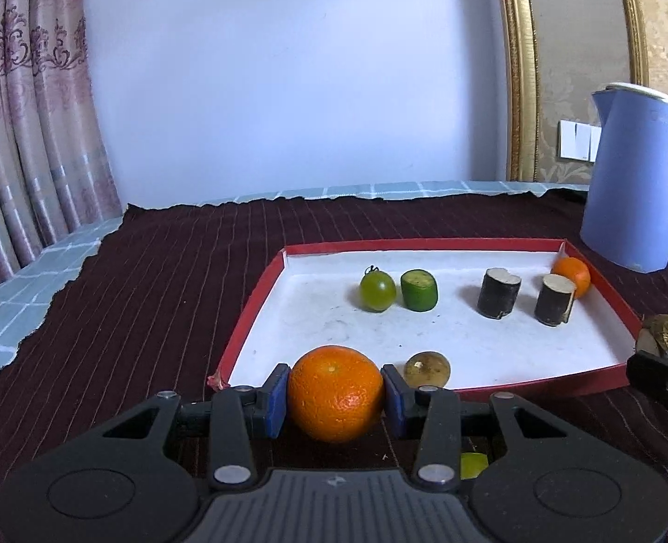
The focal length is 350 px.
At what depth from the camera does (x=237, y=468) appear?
6.0 cm

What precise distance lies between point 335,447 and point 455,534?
0.539 feet

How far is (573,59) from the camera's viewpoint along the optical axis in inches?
21.12

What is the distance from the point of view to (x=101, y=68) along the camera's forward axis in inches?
31.65

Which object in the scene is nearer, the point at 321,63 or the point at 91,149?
the point at 321,63

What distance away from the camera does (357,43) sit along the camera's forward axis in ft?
2.35

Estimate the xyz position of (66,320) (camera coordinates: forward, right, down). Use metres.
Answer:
(0.333, -0.331, 0.055)

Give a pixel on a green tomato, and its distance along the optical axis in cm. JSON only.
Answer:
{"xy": [377, 290], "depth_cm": 29.1}

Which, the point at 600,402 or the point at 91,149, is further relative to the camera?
the point at 91,149

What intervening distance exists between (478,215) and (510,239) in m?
0.16

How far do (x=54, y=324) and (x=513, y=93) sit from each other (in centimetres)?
91.6

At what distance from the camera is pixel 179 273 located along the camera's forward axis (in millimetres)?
405

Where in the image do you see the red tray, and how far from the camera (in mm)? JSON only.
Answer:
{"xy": [255, 314], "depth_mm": 280}

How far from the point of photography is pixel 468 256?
34.2cm

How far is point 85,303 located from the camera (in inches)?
14.30

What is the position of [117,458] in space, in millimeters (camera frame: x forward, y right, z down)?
(56, -47, 39)

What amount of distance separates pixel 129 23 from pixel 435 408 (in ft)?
4.01

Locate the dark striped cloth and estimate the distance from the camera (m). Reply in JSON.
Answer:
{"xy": [153, 277], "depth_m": 0.406}

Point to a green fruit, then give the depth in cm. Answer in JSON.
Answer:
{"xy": [472, 464], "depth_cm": 13.6}

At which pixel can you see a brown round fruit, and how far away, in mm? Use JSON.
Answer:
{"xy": [427, 369], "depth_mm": 209}

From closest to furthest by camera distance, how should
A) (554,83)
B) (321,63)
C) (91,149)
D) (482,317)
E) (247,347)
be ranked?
(247,347)
(482,317)
(554,83)
(321,63)
(91,149)

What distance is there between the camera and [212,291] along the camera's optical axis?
36.2 centimetres
